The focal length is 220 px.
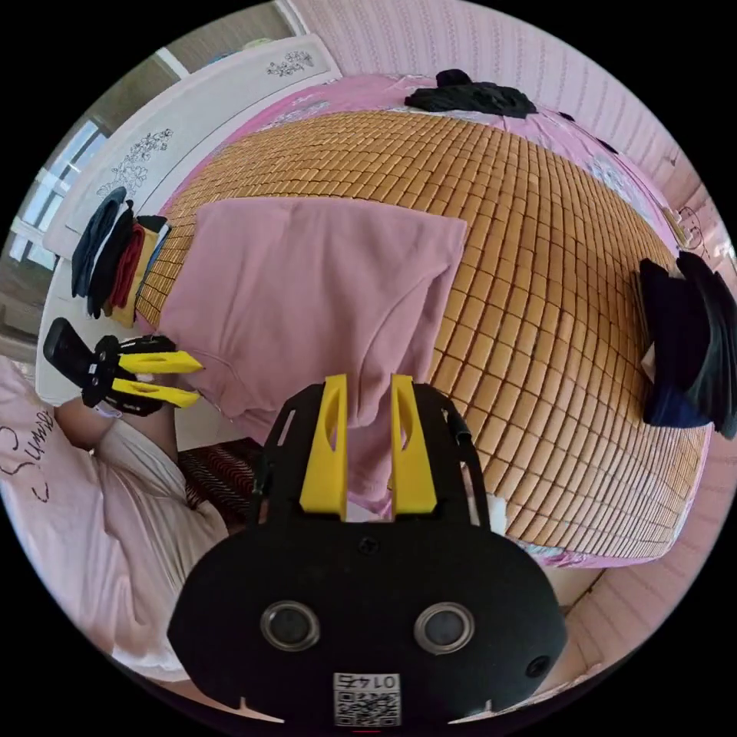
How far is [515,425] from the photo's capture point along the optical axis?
204 millimetres

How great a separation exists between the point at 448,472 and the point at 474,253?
0.285 metres

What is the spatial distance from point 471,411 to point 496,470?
0.242 ft

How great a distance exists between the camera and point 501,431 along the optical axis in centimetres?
20.6

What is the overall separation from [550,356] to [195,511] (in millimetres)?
592

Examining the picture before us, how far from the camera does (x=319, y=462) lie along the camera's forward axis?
0.232 ft

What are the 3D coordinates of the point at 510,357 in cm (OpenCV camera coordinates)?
(16.2, -2.1, 21.6)

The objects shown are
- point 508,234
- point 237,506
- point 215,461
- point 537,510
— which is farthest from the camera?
point 215,461

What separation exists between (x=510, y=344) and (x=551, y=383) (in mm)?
70

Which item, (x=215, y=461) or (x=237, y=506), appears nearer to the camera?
(x=237, y=506)

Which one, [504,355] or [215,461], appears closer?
[504,355]

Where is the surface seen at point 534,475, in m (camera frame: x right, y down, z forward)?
(0.193, 0.116, 0.191)

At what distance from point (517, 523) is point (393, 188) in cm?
52.0

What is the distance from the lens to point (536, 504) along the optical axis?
18.5 centimetres

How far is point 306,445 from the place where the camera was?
0.077 metres

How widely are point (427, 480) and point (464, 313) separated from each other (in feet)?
0.723

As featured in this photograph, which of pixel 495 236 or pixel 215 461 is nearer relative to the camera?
pixel 495 236

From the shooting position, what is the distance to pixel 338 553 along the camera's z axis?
42 mm

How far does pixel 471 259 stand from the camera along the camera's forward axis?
24.0 centimetres

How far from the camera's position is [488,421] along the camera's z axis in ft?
0.692

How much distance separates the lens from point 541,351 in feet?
0.680

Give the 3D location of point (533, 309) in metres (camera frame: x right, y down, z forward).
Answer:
(0.204, -0.083, 0.215)

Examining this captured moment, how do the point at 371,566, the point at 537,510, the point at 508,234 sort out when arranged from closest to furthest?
the point at 371,566, the point at 537,510, the point at 508,234
